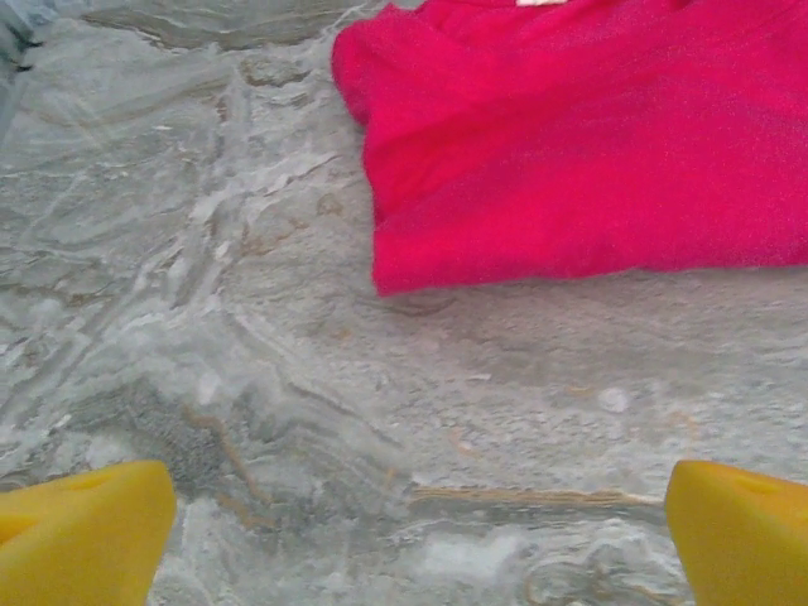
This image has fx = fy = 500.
* **fingertips → the red t-shirt at pixel <594, 139>:** 16.1cm.
